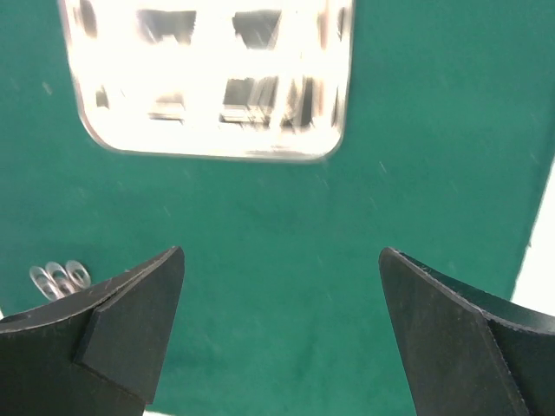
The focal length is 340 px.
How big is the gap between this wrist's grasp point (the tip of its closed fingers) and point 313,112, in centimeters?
18.4

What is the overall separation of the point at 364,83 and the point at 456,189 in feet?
0.404

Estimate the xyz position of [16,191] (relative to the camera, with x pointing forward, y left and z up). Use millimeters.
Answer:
(381, 303, 24)

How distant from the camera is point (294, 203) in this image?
0.332 m

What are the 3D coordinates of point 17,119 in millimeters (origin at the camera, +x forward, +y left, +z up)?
(350, 277, 98)

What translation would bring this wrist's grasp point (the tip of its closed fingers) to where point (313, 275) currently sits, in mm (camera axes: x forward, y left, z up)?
(206, -32, -46)

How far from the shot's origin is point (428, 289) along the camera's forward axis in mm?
98

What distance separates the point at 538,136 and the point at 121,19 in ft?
1.209

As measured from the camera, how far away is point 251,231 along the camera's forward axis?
350mm

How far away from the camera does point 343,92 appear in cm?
28.7

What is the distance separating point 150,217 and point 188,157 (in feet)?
0.272

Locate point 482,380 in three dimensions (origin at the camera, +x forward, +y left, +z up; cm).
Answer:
(7.2, -4.3, -3.6)

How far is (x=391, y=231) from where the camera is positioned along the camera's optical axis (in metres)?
0.324

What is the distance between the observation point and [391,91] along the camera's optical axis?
0.925 feet

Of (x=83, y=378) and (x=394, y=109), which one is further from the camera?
(x=394, y=109)

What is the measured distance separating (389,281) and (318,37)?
22.2 cm

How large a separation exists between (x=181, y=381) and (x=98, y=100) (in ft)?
1.159

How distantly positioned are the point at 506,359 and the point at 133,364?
95 millimetres

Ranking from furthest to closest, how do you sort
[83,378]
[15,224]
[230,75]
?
[15,224]
[230,75]
[83,378]

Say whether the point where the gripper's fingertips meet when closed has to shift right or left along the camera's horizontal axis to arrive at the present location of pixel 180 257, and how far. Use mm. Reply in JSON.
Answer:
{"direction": "left", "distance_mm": 44}

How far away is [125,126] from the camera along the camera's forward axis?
333 millimetres

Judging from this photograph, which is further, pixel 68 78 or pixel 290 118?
pixel 68 78

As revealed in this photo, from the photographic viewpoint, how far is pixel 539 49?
0.254 meters

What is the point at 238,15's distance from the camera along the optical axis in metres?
0.282

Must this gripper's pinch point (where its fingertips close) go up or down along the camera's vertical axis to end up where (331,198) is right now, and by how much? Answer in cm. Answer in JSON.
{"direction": "up", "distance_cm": 3.2}

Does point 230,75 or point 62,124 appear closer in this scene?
point 230,75

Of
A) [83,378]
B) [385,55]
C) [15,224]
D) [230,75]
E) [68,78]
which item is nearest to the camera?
[83,378]
